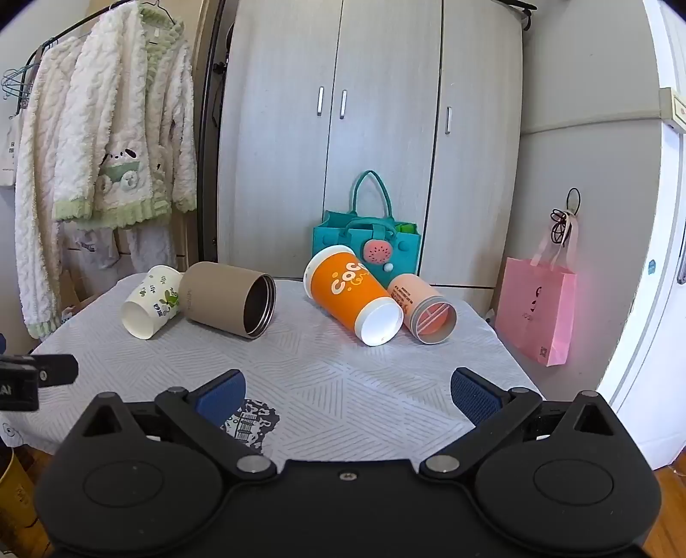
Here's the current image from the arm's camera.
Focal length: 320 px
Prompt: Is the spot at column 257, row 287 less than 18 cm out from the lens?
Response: No.

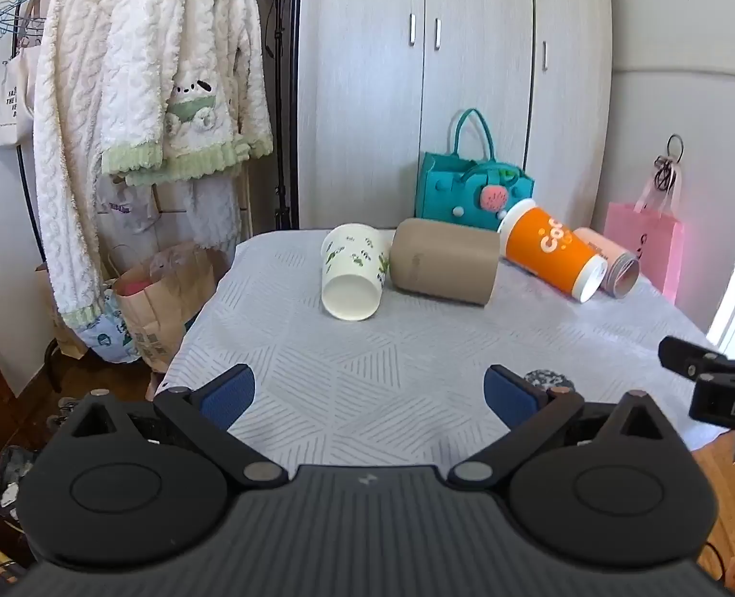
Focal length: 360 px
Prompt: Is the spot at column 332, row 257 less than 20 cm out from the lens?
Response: No.

